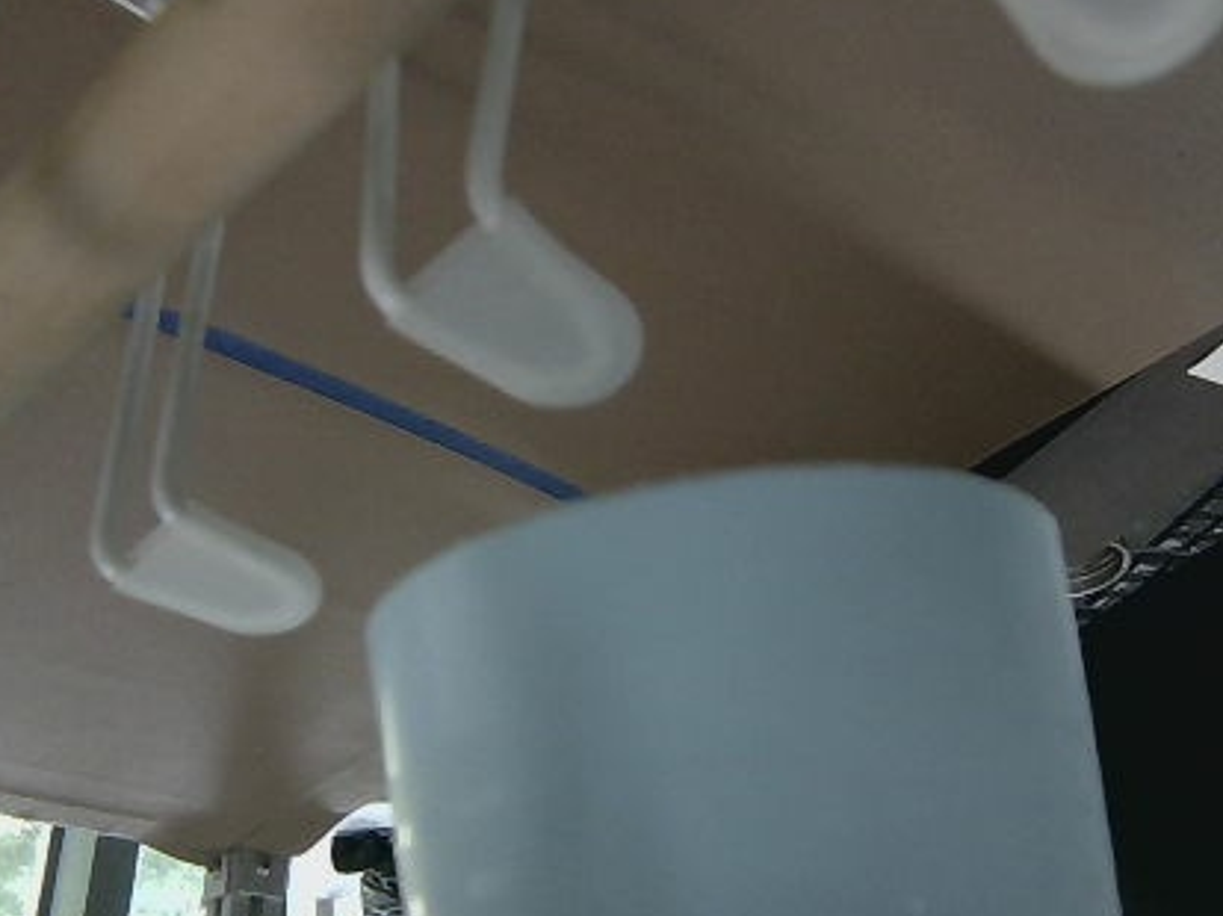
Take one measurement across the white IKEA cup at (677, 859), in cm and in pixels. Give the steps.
Real size ≈ 6.0 cm
Edges: (408, 898), (1101, 799)
Size in the image = √((1101 - 408)² + (898 - 799)²) = 700 px
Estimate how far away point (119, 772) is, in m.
0.640
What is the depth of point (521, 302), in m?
0.141
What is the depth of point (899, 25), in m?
0.311
